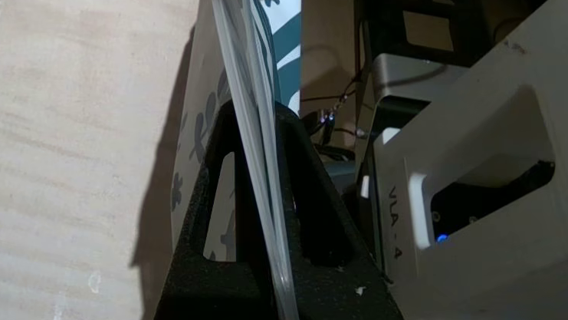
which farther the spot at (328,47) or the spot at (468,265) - The spot at (328,47).
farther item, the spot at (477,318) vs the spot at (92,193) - The spot at (477,318).
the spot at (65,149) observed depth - 9.2 inches.
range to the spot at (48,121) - 9.2 inches.
